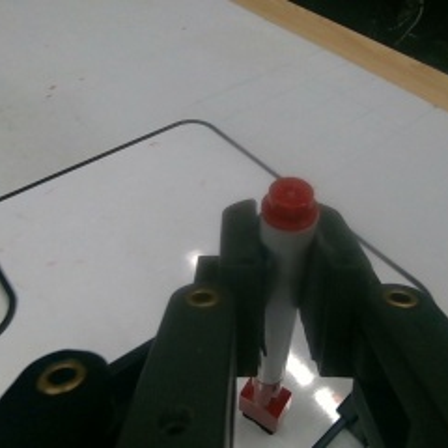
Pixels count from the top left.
Query: Can you estimate how wide the red cap located at (x=290, y=210) actually is? Round it. Use a full sentence.
Result: In reality, the red cap located at (x=290, y=210) is 1 centimetre wide.
Query: How far is the red cap located at (x=290, y=210) from where the picture was taken? Round it. Use a full sentence.
Result: In this image, the depth of the red cap located at (x=290, y=210) is roughly 8 centimetres.
